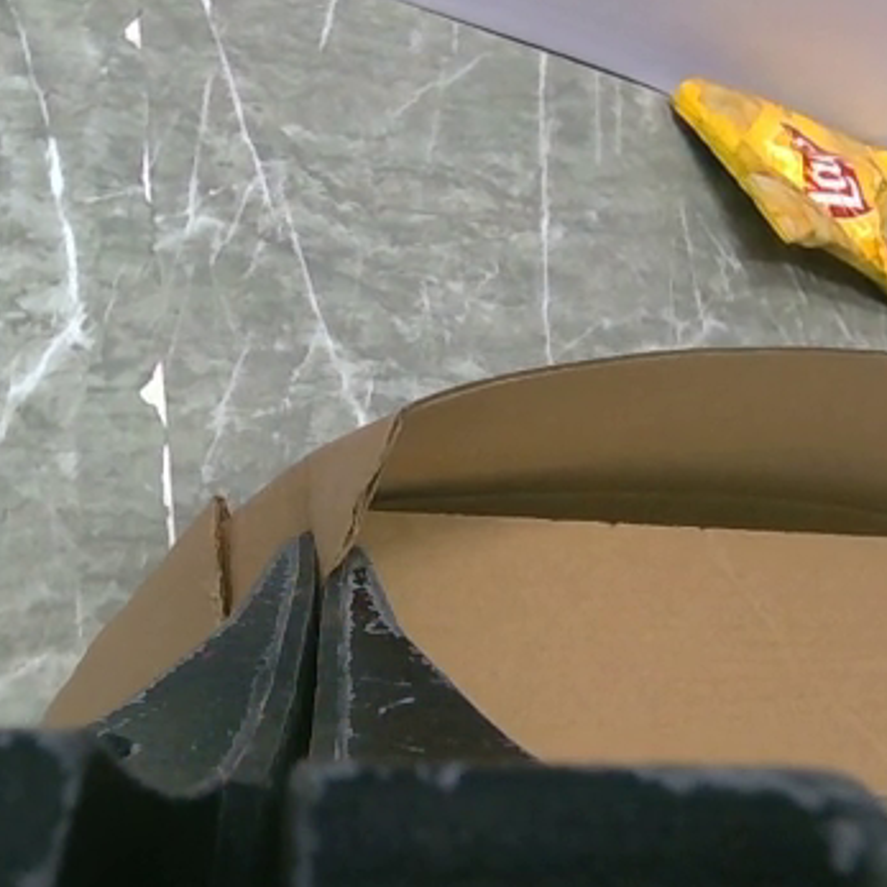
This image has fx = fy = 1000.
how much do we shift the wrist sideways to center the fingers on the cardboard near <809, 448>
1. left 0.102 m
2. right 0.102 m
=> 2. right 0.102 m
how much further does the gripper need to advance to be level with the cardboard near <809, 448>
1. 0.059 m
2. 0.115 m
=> 1. 0.059 m
